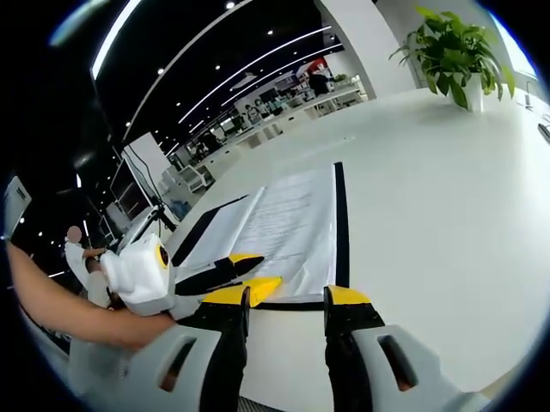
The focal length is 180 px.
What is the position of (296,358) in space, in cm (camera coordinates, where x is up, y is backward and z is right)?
(-13.9, -12.7, 1.3)

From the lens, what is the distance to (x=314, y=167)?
43.3 centimetres

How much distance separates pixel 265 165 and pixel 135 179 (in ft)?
1.691

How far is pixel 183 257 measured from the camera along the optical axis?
420 millimetres

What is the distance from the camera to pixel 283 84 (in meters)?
4.102

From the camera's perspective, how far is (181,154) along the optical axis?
470.3cm

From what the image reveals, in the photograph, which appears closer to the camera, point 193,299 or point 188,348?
point 188,348

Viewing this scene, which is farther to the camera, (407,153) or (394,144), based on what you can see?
(394,144)

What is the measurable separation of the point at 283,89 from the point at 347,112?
173.12 inches

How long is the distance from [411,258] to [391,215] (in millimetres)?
72

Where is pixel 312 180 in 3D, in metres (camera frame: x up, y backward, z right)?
(0.060, -0.365, 0.062)

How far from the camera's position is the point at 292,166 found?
1.707 ft

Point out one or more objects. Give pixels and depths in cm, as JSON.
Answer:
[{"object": "printed page", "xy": [292, 222], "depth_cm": 28.5}]

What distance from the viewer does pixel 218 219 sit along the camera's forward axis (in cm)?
48.2

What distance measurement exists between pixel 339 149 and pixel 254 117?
17.031 ft

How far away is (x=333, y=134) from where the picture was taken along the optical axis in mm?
586

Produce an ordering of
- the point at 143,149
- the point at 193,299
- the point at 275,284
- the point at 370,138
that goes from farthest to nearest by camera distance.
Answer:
the point at 143,149, the point at 370,138, the point at 275,284, the point at 193,299

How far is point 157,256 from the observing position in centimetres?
14.0
